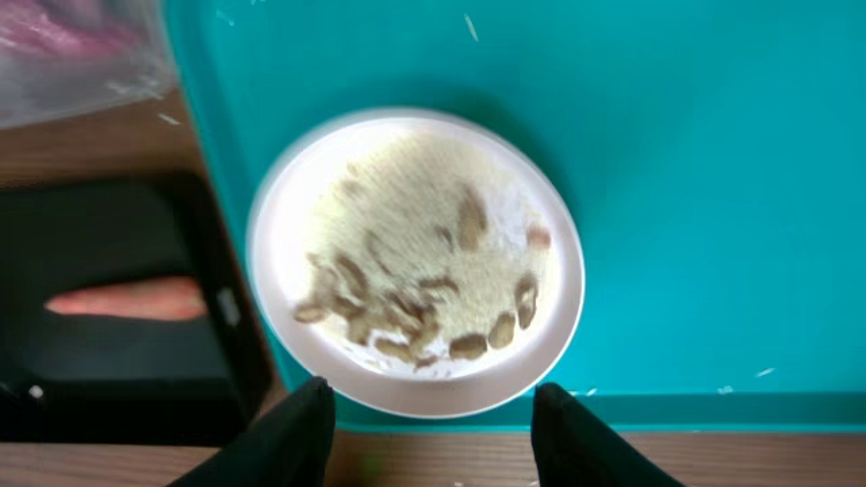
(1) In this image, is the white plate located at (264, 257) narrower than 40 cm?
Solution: Yep.
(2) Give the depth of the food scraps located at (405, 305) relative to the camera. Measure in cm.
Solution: 24.8 cm.
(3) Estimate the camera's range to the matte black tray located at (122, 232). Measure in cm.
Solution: 28.8 cm.
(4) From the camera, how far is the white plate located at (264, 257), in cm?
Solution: 25.2 cm.
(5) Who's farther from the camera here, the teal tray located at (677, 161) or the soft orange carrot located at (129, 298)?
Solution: The soft orange carrot.
